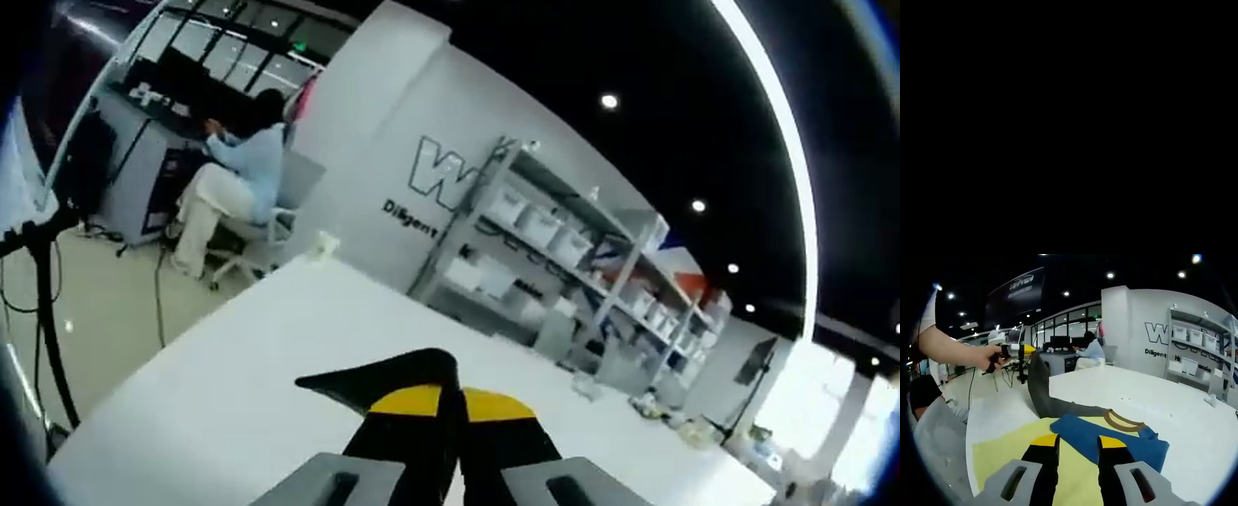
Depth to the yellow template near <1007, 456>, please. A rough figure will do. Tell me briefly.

The camera depth at the yellow template near <1007, 456> is 0.18m.

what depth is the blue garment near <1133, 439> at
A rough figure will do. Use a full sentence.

The distance from the camera to the blue garment near <1133, 439> is 0.23m.

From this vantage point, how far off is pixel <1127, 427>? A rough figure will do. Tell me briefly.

The depth of pixel <1127, 427> is 0.28m.

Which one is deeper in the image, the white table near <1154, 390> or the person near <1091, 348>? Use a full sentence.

Depth comparison of the person near <1091, 348> and the white table near <1154, 390>: the farther is the person.

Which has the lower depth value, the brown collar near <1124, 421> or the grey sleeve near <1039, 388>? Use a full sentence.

Of the brown collar near <1124, 421> and the grey sleeve near <1039, 388>, the shallower in depth is the brown collar.

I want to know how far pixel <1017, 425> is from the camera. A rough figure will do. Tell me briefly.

The range from the camera to pixel <1017, 425> is 0.29m.

